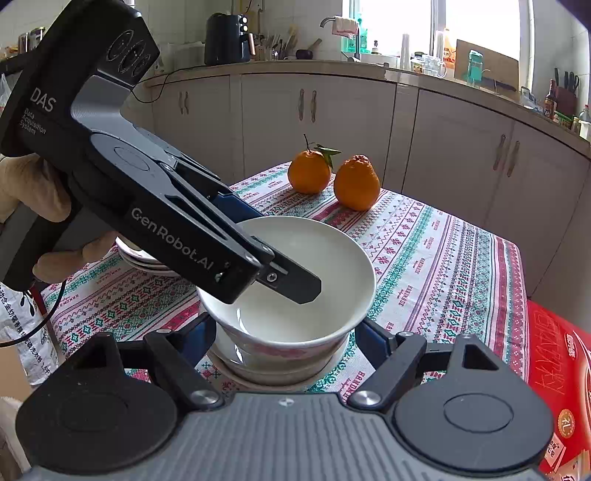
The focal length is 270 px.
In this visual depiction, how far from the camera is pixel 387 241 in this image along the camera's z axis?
39.2cm

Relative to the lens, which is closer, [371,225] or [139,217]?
[139,217]

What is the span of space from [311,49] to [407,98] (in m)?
0.855

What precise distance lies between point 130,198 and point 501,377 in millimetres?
120

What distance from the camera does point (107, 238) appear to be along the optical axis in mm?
121

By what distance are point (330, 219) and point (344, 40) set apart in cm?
139.5

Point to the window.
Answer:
[402,22]

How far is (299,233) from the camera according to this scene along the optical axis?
192 mm

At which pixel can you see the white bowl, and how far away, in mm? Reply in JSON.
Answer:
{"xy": [341, 277], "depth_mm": 175}

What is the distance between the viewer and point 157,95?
57.93 inches

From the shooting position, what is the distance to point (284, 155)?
126.5cm

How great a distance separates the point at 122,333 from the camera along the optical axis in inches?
9.63

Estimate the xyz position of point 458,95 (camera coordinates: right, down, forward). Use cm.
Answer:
(59.5, -54.4, 69.1)

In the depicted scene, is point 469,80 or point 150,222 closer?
point 150,222

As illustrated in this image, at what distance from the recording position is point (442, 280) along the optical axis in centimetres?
32.5

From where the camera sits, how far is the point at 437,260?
359 mm

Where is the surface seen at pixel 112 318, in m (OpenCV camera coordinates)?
(-0.194, 0.071, 0.258)

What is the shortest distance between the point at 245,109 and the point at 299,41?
63.2 cm

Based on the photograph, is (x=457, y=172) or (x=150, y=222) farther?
(x=457, y=172)
